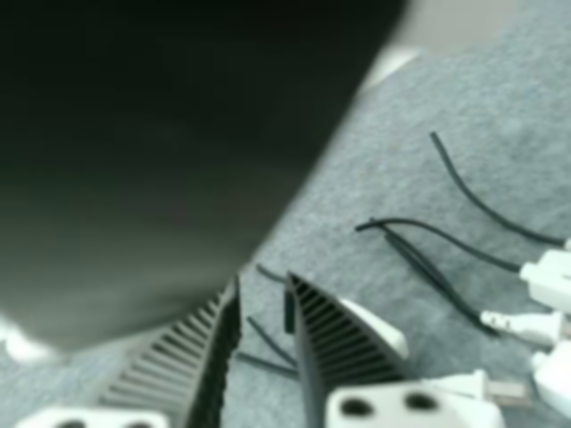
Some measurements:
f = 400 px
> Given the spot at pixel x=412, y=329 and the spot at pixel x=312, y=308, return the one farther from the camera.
spot at pixel x=412, y=329
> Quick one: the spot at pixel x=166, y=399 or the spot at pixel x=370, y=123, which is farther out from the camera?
spot at pixel x=370, y=123
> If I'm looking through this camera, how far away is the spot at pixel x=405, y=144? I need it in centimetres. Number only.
41.5
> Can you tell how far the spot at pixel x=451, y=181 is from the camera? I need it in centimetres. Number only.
34.0
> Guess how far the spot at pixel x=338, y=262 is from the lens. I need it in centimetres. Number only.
31.6
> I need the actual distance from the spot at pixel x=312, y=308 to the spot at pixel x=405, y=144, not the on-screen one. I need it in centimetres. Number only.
34.2
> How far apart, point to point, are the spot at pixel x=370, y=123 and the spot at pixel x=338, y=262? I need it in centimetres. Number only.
23.4
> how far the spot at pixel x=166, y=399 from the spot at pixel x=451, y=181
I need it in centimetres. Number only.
31.7
